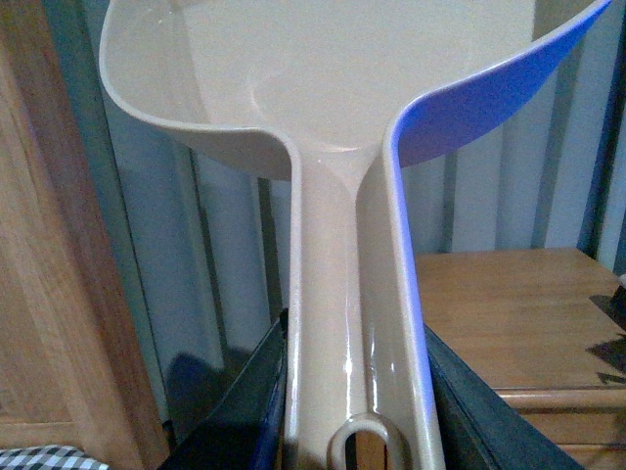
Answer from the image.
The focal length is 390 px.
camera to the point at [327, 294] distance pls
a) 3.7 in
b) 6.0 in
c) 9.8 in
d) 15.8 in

a

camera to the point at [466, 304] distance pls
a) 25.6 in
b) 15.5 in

a

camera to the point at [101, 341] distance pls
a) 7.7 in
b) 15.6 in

b

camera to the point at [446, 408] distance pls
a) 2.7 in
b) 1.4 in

a

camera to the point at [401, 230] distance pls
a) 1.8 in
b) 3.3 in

b

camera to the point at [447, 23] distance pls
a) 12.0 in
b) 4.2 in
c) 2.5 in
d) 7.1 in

d

